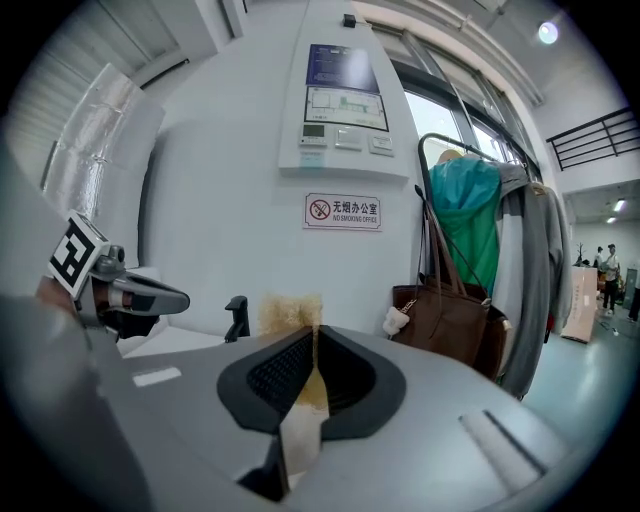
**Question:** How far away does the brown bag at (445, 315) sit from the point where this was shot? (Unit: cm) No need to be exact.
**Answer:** 24 centimeters

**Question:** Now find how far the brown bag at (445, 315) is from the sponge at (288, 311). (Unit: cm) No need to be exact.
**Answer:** 32 centimeters

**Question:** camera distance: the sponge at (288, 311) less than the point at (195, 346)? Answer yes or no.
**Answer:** yes

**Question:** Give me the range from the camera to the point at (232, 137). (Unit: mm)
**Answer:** 430 millimeters

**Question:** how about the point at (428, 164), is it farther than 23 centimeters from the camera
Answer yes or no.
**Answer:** yes

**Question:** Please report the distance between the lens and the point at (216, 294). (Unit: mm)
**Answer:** 446 millimeters

